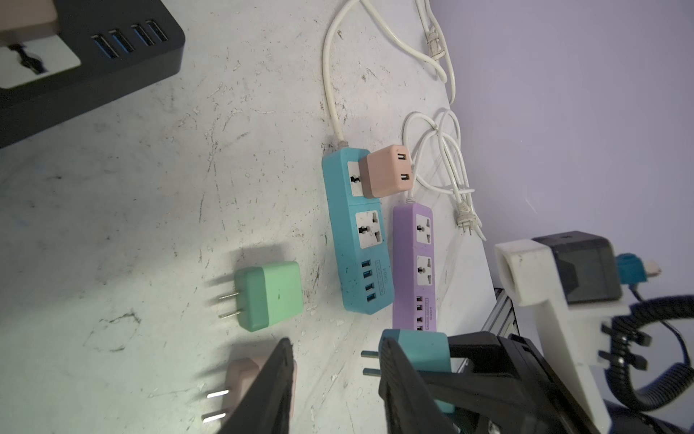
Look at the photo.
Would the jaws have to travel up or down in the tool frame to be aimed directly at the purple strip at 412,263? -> Down.
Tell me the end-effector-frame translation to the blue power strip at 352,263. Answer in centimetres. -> 1.3 cm to the right, 6.3 cm down, 13.5 cm forward.
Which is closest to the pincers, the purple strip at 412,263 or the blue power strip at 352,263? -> The blue power strip.
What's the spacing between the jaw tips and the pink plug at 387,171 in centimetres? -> Roughly 16.6 cm.
